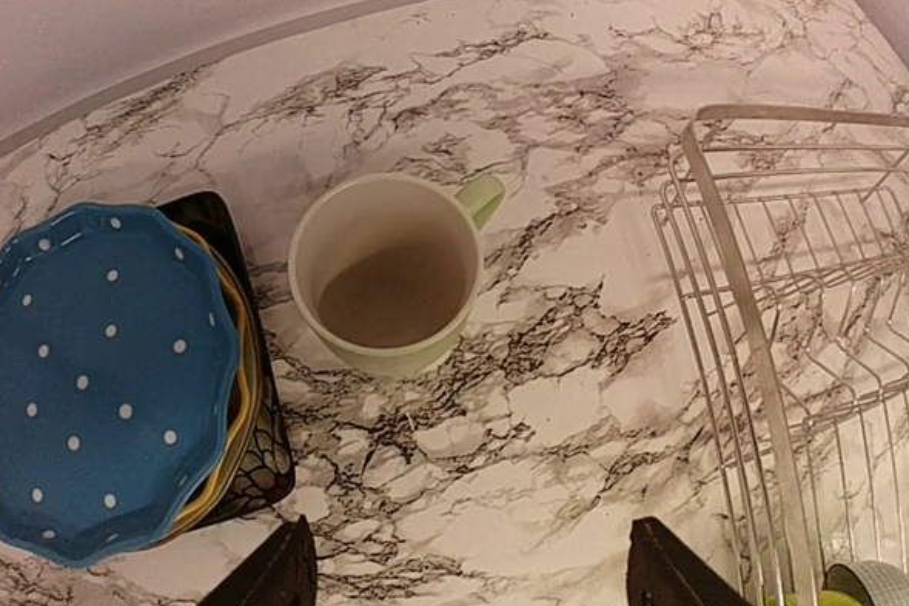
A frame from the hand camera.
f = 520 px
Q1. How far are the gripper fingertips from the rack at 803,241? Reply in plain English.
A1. The straight-line distance between the gripper tips and the rack at 803,241 is 391 mm.

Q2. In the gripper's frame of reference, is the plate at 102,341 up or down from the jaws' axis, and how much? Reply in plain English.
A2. The TCP, moving up or down in the gripper's own frame to center on the plate at 102,341, needs to go 38 mm down.

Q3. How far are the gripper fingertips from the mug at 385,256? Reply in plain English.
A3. The straight-line distance between the gripper tips and the mug at 385,256 is 204 mm.

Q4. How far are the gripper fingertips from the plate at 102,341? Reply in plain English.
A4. The straight-line distance between the gripper tips and the plate at 102,341 is 241 mm.

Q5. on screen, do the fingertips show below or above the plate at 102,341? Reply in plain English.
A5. The fingertips appear below the plate at 102,341 in the picture.

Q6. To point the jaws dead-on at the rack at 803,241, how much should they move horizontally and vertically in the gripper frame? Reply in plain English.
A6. Aligning the claw with the rack at 803,241 in the end effector's frame takes 271 mm right and 32 mm down.

